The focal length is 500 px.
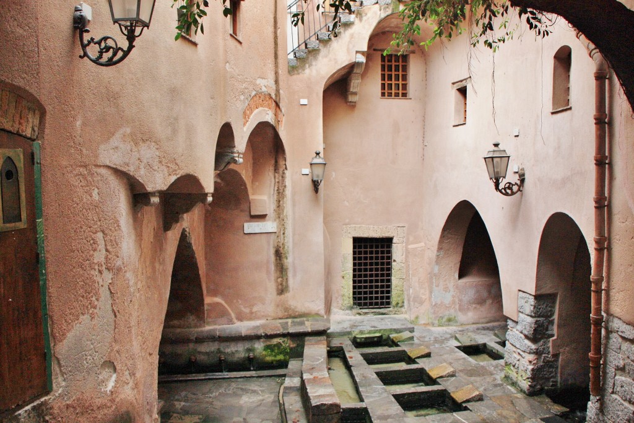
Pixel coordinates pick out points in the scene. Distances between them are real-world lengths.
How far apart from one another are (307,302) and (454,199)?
3.30 m

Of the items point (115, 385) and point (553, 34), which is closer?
point (115, 385)

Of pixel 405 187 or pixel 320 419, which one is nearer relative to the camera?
pixel 320 419

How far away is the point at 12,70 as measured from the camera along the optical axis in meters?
2.65

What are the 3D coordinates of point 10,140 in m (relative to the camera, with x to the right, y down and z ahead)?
(-1.64, -0.38, 2.67)

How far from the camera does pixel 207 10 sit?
5340 mm

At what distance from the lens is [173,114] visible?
433cm

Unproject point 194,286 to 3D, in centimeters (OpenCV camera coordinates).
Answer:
(-203, 124, 824)

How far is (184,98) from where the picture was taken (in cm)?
454

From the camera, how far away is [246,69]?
690 centimetres

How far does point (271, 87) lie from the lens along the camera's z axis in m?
7.94

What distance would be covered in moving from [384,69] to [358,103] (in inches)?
36.6

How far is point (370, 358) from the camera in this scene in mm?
8617

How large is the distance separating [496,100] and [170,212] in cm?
526

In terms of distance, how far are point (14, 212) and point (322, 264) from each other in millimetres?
6891

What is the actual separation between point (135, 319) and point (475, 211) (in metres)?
7.29

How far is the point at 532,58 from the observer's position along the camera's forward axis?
6.73 m

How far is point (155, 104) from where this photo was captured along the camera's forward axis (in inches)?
159

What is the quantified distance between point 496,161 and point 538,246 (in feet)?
4.12

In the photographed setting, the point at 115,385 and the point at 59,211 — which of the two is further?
the point at 115,385

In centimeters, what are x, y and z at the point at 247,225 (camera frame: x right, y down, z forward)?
(-123, 24, 884)

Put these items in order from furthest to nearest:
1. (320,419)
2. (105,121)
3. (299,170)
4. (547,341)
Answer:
1. (299,170)
2. (547,341)
3. (320,419)
4. (105,121)

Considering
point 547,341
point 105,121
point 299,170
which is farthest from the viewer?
point 299,170
